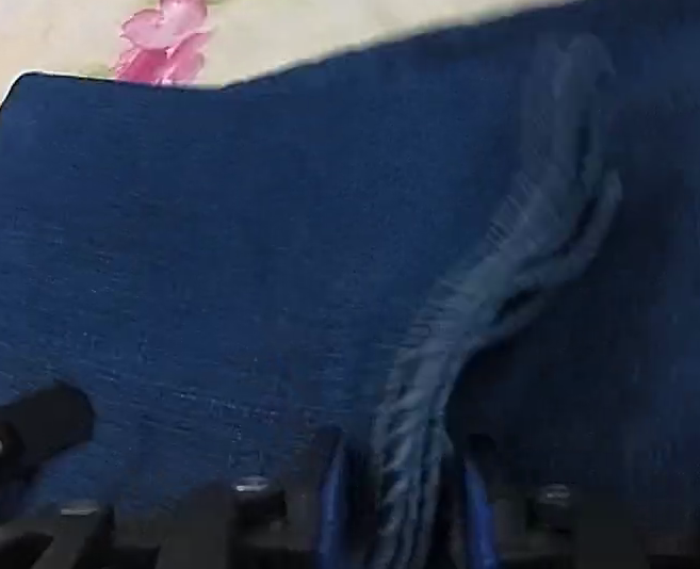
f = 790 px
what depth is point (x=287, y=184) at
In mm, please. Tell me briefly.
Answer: Close to 246mm.
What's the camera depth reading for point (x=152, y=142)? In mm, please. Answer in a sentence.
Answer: Point (x=152, y=142) sits about 283mm away.
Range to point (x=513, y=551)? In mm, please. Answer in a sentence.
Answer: Point (x=513, y=551) sits about 92mm away.
